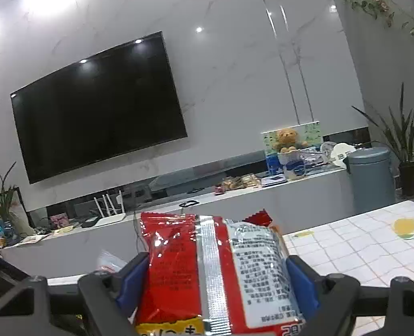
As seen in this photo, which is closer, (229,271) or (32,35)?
(229,271)

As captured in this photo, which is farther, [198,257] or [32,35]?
[32,35]

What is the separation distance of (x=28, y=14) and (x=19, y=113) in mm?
849

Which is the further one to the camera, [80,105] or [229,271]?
[80,105]

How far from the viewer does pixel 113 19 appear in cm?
185.9

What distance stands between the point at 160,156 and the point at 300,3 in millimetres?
1431

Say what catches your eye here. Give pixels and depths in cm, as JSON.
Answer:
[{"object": "TV", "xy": [100, 107], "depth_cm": 184.4}, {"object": "red snack bag", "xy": [208, 268], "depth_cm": 11.9}, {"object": "lemon-print cloth", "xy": [385, 243], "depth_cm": 48.3}]

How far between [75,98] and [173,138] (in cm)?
73.1

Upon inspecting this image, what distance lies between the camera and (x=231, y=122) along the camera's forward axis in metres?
1.910

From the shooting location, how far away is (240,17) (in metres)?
1.824

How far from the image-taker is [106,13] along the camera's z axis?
1857 millimetres

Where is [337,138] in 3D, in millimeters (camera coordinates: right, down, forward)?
(870, -208, 1885)

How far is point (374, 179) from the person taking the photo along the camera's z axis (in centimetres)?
141.0

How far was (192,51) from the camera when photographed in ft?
6.109

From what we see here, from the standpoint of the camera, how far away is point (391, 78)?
70.87 inches

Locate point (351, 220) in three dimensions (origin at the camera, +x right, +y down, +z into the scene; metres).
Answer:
(0.335, 0.118, 0.635)

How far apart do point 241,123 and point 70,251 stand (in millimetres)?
1396

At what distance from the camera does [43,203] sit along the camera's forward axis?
6.770 ft
